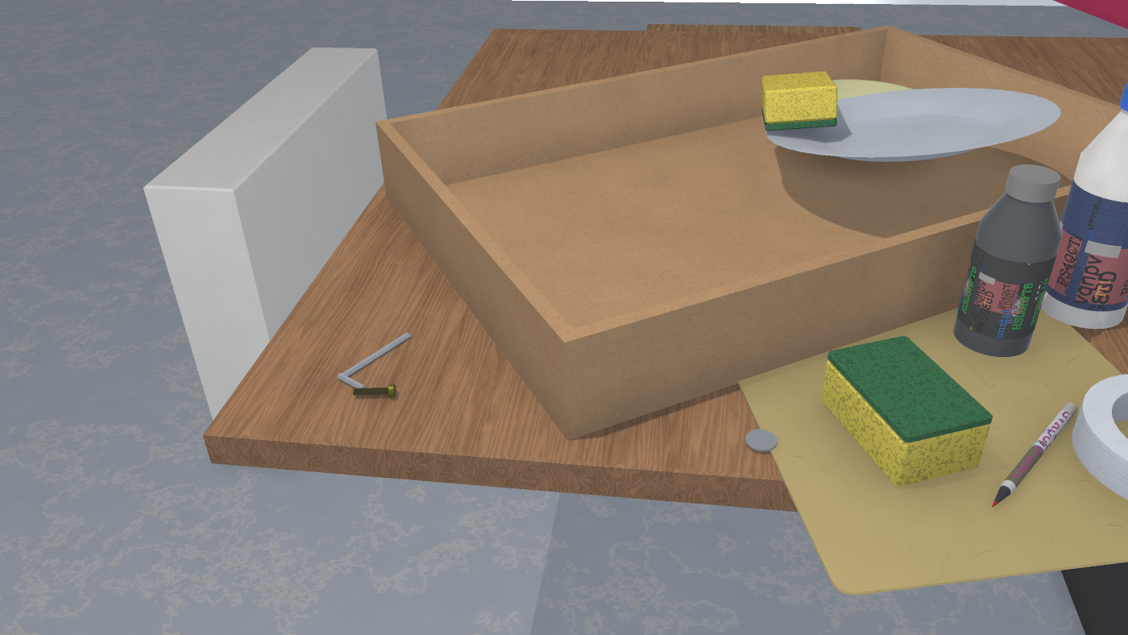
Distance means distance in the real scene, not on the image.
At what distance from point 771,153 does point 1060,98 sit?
10.54 inches

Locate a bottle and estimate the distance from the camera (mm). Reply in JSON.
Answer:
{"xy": [1010, 265], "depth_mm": 607}

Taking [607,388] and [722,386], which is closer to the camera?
[607,388]

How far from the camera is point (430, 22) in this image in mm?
4747

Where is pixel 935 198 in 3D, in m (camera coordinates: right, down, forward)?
(0.338, -0.108, 0.848)

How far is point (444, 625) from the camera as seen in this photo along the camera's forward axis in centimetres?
160.6

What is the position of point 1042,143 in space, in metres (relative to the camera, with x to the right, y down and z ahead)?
(0.464, -0.169, 0.901)

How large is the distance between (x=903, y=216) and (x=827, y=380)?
0.959 ft

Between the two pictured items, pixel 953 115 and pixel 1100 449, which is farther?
pixel 953 115

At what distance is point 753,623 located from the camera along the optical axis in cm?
159.3

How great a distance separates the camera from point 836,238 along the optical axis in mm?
790

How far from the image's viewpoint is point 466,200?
872 millimetres

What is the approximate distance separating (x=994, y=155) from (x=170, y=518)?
5.296 ft

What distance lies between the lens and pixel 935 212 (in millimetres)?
826

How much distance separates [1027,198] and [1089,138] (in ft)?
1.10

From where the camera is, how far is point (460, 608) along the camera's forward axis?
64.46 inches

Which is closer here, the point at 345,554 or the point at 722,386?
the point at 722,386

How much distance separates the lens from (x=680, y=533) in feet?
5.81

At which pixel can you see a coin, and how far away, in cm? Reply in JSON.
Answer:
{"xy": [760, 440], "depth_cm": 57.5}
